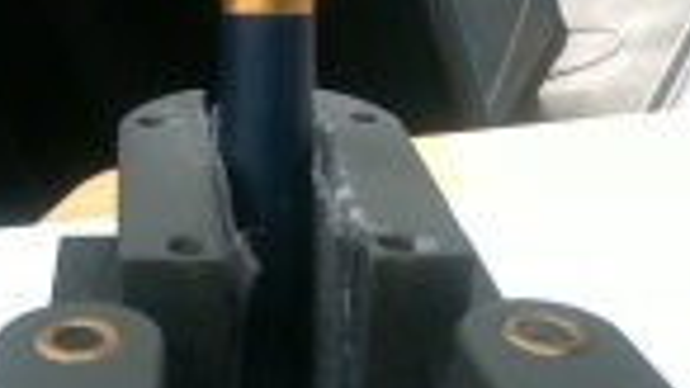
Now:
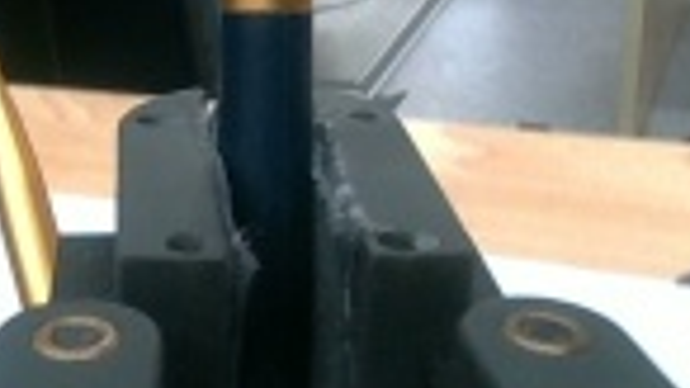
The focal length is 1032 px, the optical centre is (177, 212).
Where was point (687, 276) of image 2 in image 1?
out of view
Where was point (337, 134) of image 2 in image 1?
on the gripper
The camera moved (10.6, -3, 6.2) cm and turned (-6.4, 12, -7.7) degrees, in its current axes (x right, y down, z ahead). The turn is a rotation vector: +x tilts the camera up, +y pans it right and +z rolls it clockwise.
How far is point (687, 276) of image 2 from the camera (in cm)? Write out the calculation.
Match in image 1: out of view, so can't triangulate
Depth by eye ≈ 27.5 cm
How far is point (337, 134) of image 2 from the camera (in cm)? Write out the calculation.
Match in image 1: it moves with the camera, so can't triangulate
Depth by eye ≈ 10.2 cm
